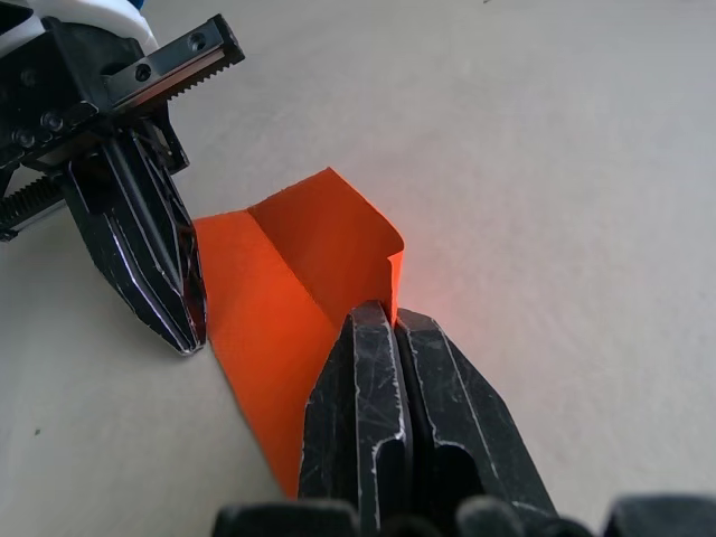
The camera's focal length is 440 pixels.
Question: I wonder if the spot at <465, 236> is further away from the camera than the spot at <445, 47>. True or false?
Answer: false

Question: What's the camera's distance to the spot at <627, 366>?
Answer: It's roughly 10.1 cm from the lens.

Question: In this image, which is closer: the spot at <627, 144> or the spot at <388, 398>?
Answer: The spot at <388, 398> is the nearer one.

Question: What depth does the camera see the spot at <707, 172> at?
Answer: 11.7 cm.

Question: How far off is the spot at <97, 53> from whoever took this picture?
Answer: That's 13.3 cm.

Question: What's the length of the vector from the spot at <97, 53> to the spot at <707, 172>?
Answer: roughly 18.1 cm

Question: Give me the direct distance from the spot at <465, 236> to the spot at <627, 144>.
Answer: Estimated: 5.6 cm.

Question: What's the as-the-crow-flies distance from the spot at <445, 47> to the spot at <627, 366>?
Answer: Somewhere around 15.6 cm.

